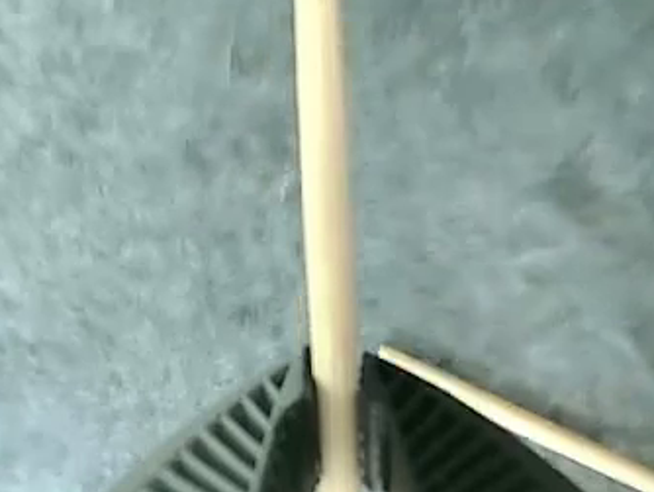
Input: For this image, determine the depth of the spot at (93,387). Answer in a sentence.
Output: The distance from the camera to the spot at (93,387) is 22.0 cm.
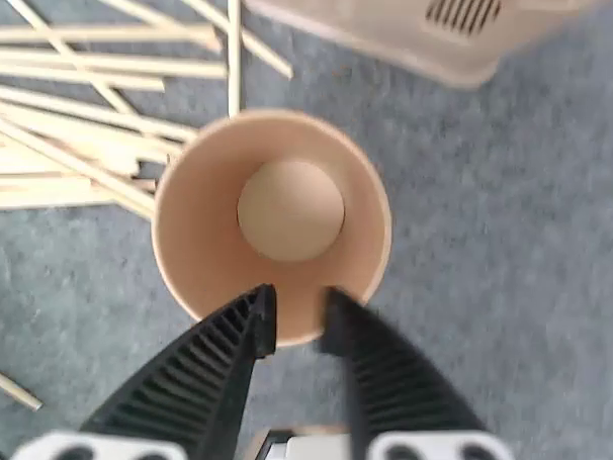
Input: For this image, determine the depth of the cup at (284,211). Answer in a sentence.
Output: The distance from the camera to the cup at (284,211) is 24.1 cm.
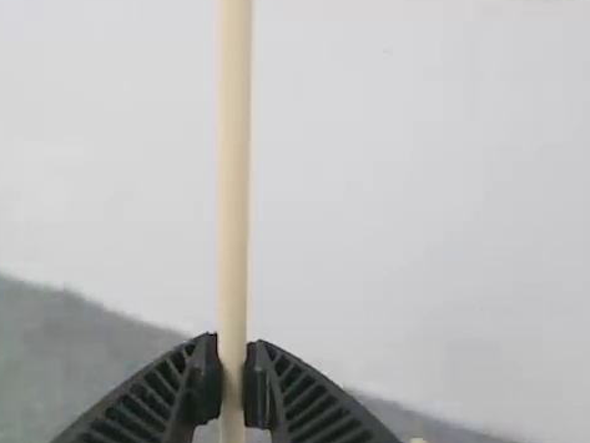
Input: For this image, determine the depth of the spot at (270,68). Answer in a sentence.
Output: The distance from the camera to the spot at (270,68) is 39.1 cm.
